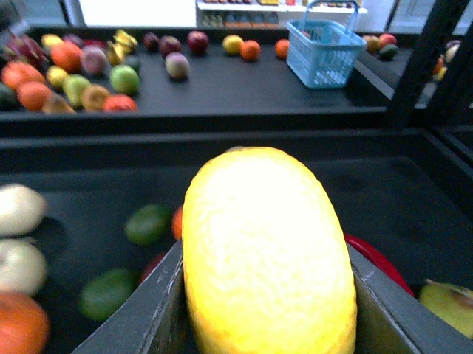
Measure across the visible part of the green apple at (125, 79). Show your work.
Real size ≈ 8.9 cm
Edge pixels: (110, 75), (139, 83)
Size in pixels = √((139 − 110)² + (83 − 75)²) = 30 px
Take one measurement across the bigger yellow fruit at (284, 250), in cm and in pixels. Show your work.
Real size ≈ 4.4 cm
Edge pixels: (183, 254), (346, 249)
Size in pixels = √((346 − 183)² + (254 − 249)²) = 163 px
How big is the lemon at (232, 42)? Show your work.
Real size ≈ 8.6 cm
Edge pixels: (228, 54), (235, 34)
Size in pixels = √((235 − 228)² + (54 − 34)²) = 21 px
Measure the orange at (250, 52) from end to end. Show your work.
Real size ≈ 8.2 cm
Edge pixels: (250, 40), (250, 60)
Size in pixels = 60 − 40 = 20 px
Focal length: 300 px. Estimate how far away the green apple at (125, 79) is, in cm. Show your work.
Distance = focal length × real size ÷ size in pixels = 300 × 8.9 ÷ 30 = 89.0 cm
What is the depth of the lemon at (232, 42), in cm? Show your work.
Distance = focal length × real size ÷ size in pixels = 300 × 8.6 ÷ 21 = 122.9 cm
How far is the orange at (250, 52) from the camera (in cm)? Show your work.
Distance = focal length × real size ÷ size in pixels = 300 × 8.2 ÷ 20 = 123.0 cm
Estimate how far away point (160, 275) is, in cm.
7.3
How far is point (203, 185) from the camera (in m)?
0.084
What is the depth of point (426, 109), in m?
0.776
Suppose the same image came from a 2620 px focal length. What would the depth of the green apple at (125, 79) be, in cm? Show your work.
Distance = focal length × real size ÷ size in pixels = 2620 × 8.9 ÷ 30 = 777.3 cm
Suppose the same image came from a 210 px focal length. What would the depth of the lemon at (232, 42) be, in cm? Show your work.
Distance = focal length × real size ÷ size in pixels = 210 × 8.6 ÷ 21 = 86.0 cm
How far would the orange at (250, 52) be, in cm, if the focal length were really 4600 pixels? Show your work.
Distance = focal length × real size ÷ size in pixels = 4600 × 8.2 ÷ 20 = 1886.0 cm
